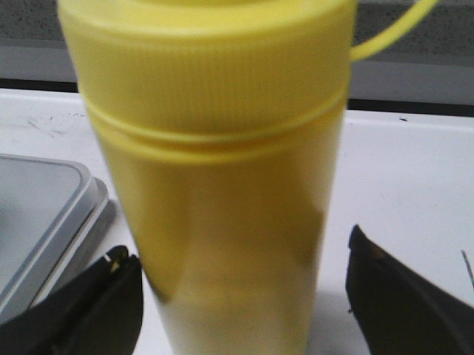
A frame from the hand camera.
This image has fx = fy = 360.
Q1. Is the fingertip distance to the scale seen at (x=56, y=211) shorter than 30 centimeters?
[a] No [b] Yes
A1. [b]

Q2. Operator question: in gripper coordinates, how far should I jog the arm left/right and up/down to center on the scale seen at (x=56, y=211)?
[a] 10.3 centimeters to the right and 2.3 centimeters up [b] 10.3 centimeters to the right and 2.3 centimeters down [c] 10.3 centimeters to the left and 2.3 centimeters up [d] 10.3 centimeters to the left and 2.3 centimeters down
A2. [d]

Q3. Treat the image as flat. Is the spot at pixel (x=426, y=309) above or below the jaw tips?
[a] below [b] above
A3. [a]

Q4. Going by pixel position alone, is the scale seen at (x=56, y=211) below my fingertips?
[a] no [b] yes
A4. [a]

